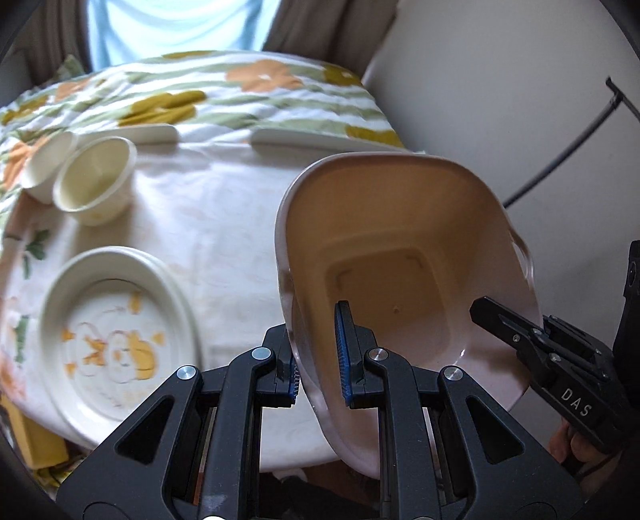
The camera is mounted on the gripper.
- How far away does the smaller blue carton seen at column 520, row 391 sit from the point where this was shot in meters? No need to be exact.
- Can't see any smaller blue carton.
- Distance of the point at column 242, row 166 relative to the table seen at column 224, row 224 in meters? No need to be exact.
- 0.09 metres.
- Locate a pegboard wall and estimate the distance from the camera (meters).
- Not in view.
- Locate a large pink basin and estimate the distance from the camera (meters).
- column 404, row 256, 0.15 metres
- How far away does the point at column 220, row 115 sit from the point where this was shot in meters? No need to be exact.
- 0.58 metres.
